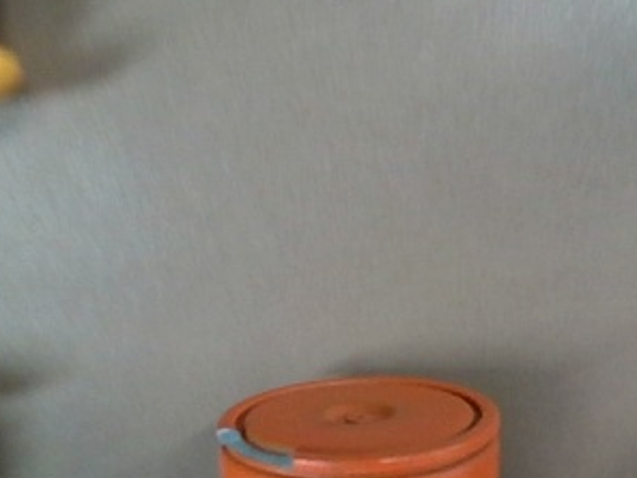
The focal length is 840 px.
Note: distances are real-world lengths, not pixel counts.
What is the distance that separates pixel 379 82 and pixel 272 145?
23mm

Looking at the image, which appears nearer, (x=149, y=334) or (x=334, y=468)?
(x=334, y=468)

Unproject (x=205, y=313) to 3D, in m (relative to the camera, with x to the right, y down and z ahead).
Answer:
(-0.021, 0.015, 0.163)

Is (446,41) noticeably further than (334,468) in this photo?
Yes

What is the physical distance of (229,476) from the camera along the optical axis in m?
0.123

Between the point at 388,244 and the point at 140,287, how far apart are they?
1.89 inches

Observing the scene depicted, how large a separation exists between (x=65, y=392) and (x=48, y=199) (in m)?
0.038

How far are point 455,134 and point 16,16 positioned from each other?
82 mm

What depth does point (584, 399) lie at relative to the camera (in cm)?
15.5

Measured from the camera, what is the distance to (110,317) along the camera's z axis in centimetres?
16.6

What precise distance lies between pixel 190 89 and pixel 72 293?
45 millimetres

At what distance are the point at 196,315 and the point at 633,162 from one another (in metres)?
0.087

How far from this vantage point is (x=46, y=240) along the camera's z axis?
166 mm

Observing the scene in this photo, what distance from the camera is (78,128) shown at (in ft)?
0.536

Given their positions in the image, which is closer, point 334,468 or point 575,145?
point 334,468

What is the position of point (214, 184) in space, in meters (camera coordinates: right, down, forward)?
(-0.019, -0.010, 0.161)

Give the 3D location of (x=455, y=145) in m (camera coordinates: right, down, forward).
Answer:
(0.025, -0.017, 0.154)

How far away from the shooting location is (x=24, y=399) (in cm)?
16.9

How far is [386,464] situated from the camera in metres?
0.112

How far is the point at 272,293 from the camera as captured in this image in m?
0.161

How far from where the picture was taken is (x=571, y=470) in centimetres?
15.6
